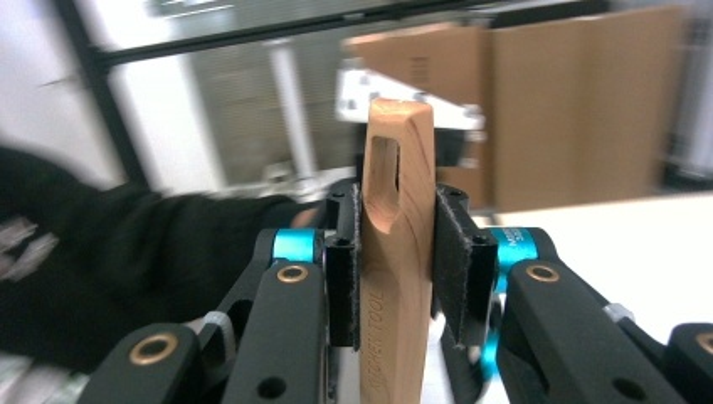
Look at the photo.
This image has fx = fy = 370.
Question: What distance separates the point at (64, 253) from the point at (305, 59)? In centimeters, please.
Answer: Roughly 205.2 cm

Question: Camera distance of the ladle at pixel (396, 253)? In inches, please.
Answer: Roughly 3.8 in

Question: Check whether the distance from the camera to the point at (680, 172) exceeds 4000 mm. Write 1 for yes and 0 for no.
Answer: 0

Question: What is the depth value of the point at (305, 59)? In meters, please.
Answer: Roughly 2.180 m

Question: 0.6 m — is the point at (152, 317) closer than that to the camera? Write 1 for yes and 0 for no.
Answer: 1

